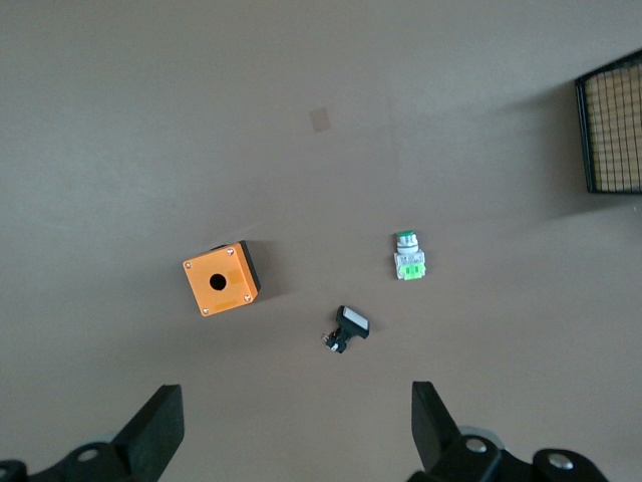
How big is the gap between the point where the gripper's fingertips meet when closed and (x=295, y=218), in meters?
0.394

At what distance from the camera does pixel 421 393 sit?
138mm

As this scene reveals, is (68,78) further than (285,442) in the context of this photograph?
No

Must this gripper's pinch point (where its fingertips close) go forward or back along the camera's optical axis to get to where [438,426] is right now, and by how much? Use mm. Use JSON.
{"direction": "back", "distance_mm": 48}

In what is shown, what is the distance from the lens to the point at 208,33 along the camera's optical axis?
508 mm

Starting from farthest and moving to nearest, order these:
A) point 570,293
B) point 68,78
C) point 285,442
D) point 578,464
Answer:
1. point 285,442
2. point 570,293
3. point 68,78
4. point 578,464

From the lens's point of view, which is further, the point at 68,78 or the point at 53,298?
the point at 53,298

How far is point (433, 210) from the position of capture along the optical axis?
541 mm

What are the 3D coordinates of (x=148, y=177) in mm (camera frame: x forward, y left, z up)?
(538, 243, 95)

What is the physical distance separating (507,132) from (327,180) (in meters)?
0.252

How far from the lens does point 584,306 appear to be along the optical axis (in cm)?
56.0

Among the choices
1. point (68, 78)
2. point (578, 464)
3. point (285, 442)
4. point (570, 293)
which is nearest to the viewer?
point (578, 464)

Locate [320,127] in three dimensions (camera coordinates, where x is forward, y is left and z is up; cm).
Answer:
(52.5, 0.5, 16.0)

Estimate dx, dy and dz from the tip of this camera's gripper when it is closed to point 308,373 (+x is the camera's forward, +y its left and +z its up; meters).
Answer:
(0.416, 0.013, -0.128)

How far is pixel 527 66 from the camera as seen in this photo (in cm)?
51.1

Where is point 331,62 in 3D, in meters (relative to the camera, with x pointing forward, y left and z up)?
(0.512, -0.010, 0.241)

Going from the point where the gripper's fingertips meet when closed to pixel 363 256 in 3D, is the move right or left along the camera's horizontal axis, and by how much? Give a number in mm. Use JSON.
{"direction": "right", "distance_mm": 66}

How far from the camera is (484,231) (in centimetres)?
54.5

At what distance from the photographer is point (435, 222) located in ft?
1.783

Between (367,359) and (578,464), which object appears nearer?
(578,464)

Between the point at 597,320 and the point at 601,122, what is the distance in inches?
11.04

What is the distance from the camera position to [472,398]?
584mm

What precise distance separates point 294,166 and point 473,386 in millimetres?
418

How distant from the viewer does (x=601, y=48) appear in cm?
50.7

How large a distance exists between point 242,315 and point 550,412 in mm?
488

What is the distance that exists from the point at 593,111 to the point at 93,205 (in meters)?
0.696

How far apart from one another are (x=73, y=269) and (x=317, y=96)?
0.426 metres
